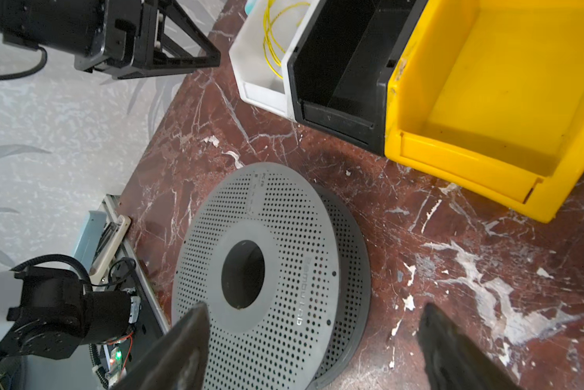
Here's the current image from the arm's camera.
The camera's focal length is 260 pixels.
To line the gripper up with the yellow bin near (x=470, y=167) along the image's horizontal axis, should it move left or right?
Right.

In this view, is the grey spool near (x=290, y=218) located to the left of the fingertips?
Yes.

vertically in the picture, does the black bin near (x=334, y=119) go down or up to reach the grey spool near (x=290, y=218)?
Down.

Which horizontal way, in image terms, does the black bin near (x=334, y=119) need to be moved to align with the gripper?
Left.

